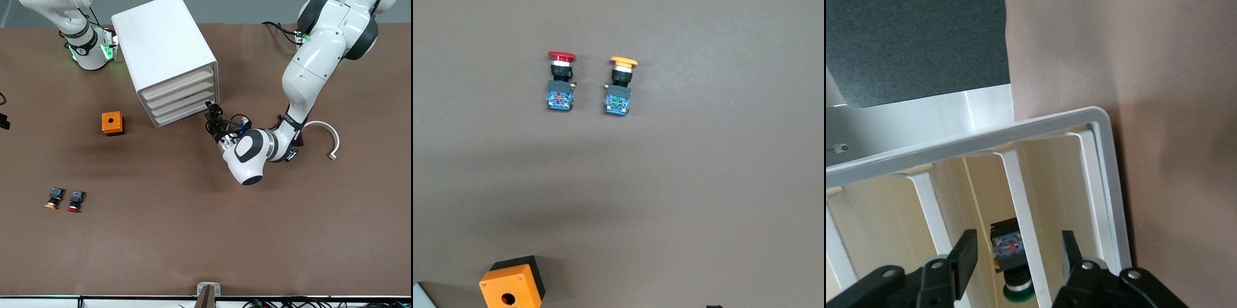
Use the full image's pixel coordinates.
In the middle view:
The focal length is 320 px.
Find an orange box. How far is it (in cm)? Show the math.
Location: (513, 287)
Edge pixels: (483, 296), (542, 283)
Size in the image = sqrt((542 - 483)^2 + (296 - 283)^2) = 60 px
Real size ≈ 9.4 cm
Distance = focal length * real size / size in the image = 320 * 9.4 / 60 = 50.1 cm
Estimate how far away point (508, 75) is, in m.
0.463
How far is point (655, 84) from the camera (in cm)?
47.4
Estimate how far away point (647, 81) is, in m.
0.473
